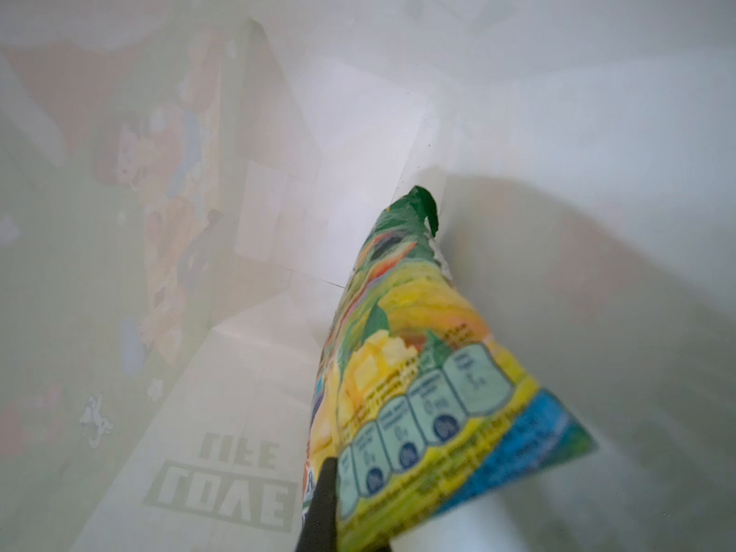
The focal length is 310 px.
Input: What's the camera's distance to the point at [432, 494]? Reply in plain English.
Output: The point at [432, 494] sits about 6.2 cm away.
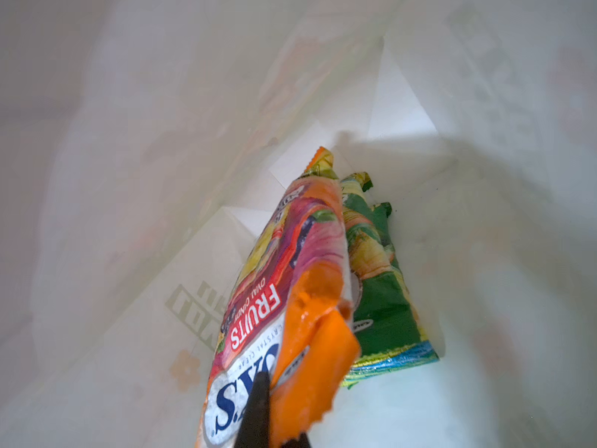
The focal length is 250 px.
Input: What's the camera's distance to the point at [455, 210]? Reply in plain English.
Output: The point at [455, 210] sits about 21.5 cm away.
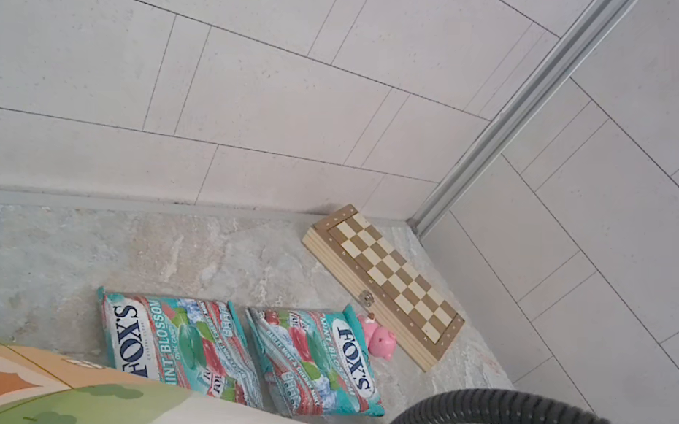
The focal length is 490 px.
Input: What's the camera's distance to the point at [290, 125]? Reply in plain English.
Output: The point at [290, 125] sits about 64.6 cm away.
